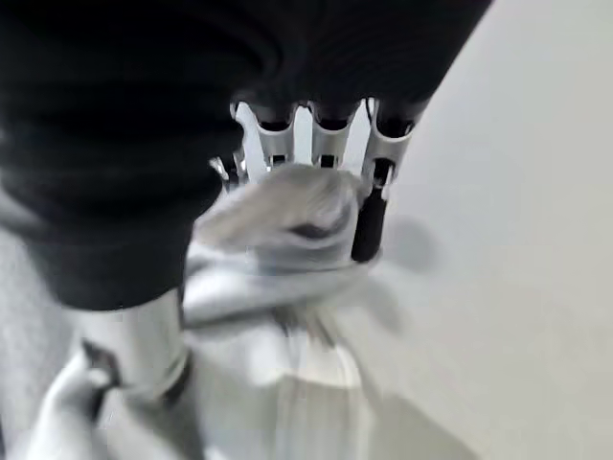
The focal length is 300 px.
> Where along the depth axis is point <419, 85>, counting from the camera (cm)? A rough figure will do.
7 cm.
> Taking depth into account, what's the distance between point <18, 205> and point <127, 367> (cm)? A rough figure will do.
7 cm.
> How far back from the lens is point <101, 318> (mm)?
86 mm.
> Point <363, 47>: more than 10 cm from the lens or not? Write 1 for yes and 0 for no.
0
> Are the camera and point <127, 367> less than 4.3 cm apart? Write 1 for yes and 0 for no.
0
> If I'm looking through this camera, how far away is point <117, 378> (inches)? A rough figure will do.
4 in.
